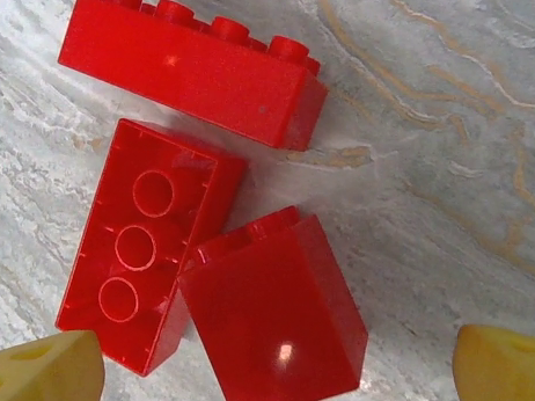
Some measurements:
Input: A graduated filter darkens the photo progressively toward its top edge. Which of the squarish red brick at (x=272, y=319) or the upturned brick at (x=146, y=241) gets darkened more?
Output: the upturned brick
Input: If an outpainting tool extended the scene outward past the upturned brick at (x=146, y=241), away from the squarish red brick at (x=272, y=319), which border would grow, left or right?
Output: left
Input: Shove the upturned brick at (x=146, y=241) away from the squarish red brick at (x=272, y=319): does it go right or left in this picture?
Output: left
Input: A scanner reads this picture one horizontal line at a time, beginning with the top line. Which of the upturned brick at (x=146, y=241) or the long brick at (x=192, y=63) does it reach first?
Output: the long brick
